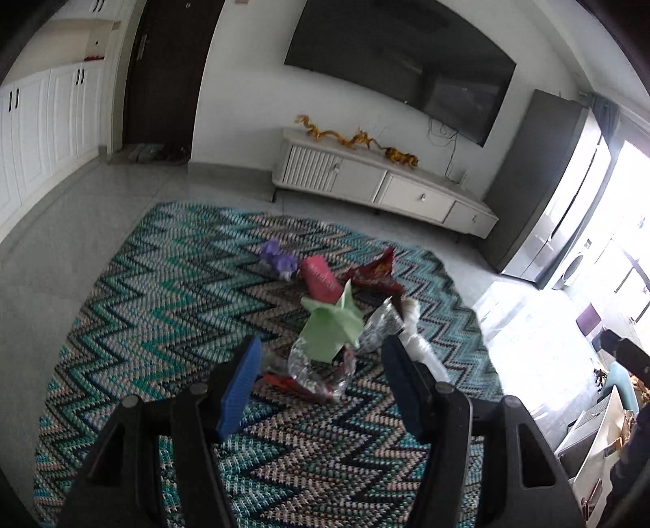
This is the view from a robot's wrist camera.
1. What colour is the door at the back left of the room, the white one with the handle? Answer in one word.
Dark
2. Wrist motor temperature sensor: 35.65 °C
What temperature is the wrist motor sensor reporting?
The wrist motor sensor is reporting 35.65 °C.
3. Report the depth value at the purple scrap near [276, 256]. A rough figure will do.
313 millimeters.
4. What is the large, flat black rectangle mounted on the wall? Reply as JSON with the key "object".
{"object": "television"}
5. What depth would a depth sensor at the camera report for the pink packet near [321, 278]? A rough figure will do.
308 millimeters.
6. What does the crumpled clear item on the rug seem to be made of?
It seems to be made of thin, see-through plastic.
